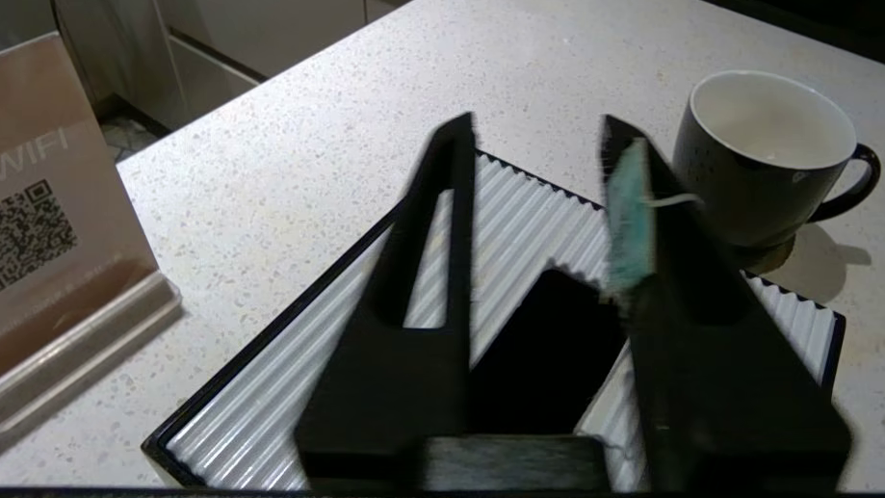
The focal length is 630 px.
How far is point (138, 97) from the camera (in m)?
1.595
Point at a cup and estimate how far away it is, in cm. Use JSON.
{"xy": [726, 161], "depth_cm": 32.8}
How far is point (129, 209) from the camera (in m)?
0.315
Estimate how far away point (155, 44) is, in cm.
138.7
